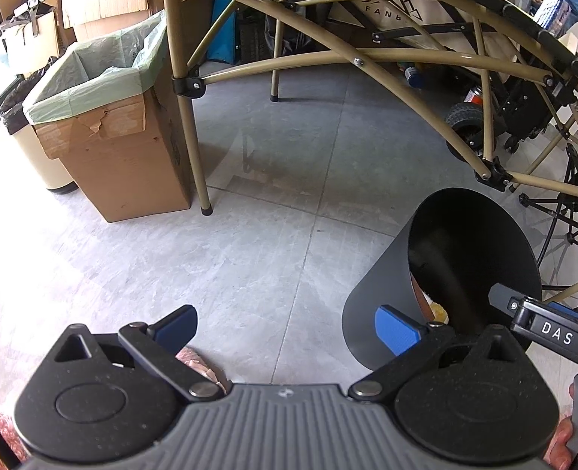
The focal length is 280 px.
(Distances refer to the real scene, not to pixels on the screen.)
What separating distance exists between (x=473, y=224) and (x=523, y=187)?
0.700 m

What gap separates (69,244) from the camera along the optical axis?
496 mm

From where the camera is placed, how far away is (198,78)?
28.7 cm

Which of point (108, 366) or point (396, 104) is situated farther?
point (396, 104)

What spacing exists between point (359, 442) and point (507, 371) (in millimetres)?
49

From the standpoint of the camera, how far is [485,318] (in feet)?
1.104

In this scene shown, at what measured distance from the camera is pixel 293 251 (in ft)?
1.771

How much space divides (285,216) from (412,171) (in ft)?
1.210

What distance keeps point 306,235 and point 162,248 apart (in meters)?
0.290

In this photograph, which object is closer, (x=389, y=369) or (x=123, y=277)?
(x=389, y=369)

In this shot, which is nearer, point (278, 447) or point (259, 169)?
point (278, 447)

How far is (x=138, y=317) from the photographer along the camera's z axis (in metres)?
0.450

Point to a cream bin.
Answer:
[38,153]

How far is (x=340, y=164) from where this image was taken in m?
0.656

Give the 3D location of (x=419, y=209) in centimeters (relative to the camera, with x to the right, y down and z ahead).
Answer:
(13.8, -2.7, 27.4)

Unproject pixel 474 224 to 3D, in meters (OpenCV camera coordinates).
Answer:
(0.264, -0.016, 0.335)

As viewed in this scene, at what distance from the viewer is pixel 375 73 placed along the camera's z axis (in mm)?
217

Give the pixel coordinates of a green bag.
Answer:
(108, 90)

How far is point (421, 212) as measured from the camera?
297 mm
